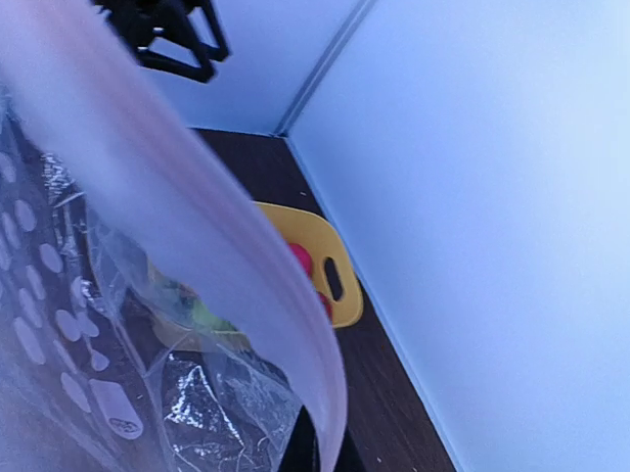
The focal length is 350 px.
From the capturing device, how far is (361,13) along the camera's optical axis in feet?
2.362

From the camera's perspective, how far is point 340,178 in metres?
0.809

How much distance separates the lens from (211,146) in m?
0.740

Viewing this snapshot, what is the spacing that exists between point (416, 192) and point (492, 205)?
0.160 metres

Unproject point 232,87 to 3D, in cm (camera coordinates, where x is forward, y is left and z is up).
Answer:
(78.1, 20.2, 36.4)

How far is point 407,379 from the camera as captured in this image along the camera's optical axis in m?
0.631

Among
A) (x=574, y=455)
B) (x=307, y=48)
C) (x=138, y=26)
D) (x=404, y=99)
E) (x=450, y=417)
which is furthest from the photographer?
(x=307, y=48)

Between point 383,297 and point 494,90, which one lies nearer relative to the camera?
point 494,90

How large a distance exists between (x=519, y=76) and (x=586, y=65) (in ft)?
0.412

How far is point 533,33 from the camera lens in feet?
1.475

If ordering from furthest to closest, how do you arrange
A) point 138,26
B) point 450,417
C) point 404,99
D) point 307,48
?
point 307,48
point 404,99
point 450,417
point 138,26

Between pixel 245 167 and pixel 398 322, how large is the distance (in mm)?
472

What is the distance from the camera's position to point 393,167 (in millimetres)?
696

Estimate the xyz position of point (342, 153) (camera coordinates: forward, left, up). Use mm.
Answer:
(802, -64, 194)

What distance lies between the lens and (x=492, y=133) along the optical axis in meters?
0.534

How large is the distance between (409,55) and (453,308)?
1.711 ft

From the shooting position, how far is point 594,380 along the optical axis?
0.394 m

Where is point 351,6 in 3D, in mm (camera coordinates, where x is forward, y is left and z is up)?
(711, -86, 556)

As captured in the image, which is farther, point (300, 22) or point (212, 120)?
point (212, 120)

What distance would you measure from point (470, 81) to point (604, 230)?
35.4 centimetres

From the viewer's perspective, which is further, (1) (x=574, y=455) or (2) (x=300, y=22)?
(2) (x=300, y=22)

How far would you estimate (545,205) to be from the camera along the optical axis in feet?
1.548

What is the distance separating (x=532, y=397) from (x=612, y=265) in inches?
10.33
